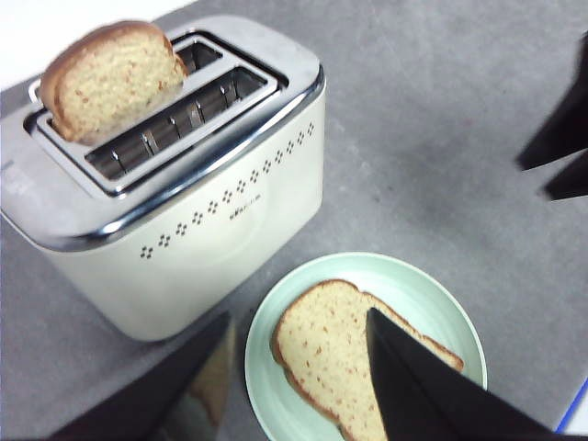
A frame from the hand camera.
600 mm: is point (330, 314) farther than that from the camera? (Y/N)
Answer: N.
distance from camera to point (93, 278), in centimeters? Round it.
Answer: The camera is 27 cm from point (93, 278).
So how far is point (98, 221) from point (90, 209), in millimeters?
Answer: Estimated: 11 mm.
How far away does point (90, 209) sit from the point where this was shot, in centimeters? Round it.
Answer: About 25 cm.
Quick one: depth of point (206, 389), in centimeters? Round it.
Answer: Maybe 10 cm.
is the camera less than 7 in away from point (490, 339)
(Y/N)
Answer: N.
